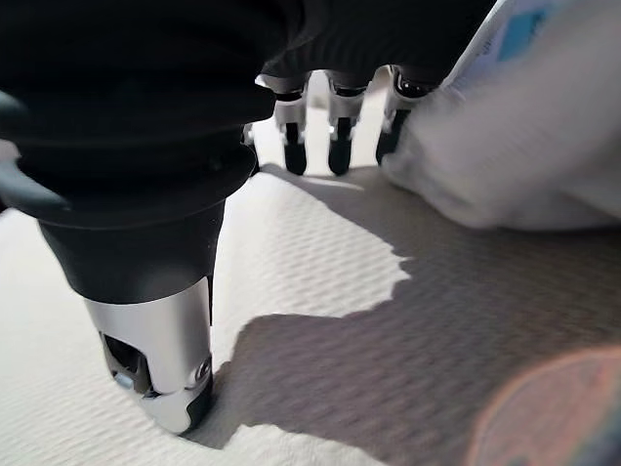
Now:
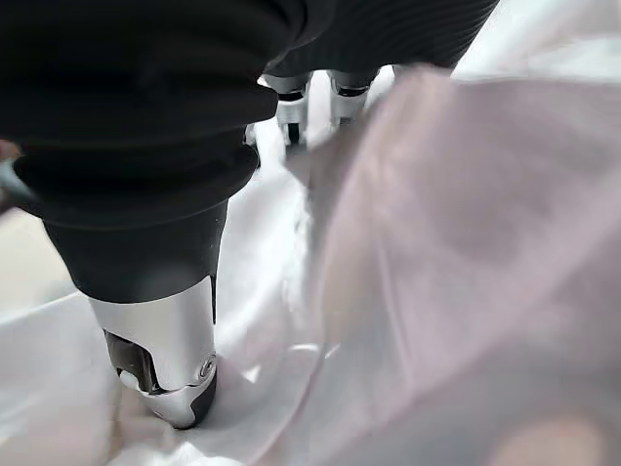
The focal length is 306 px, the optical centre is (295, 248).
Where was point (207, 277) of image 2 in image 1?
on the gripper
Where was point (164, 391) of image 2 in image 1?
on the gripper
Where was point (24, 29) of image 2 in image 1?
on the gripper
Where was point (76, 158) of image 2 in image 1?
on the gripper
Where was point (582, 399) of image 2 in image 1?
out of view
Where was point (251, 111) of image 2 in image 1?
on the gripper
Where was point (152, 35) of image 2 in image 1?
on the gripper
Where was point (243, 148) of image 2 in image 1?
on the gripper
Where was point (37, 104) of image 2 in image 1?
on the gripper
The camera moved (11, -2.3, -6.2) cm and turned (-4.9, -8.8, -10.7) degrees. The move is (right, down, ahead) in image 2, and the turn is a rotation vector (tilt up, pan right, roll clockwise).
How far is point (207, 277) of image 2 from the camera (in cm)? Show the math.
Match in image 1: it moves with the camera, so can't triangulate
Depth by eye ≈ 7.2 cm
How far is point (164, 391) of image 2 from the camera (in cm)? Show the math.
Match in image 1: it moves with the camera, so can't triangulate
Depth by eye ≈ 8.4 cm
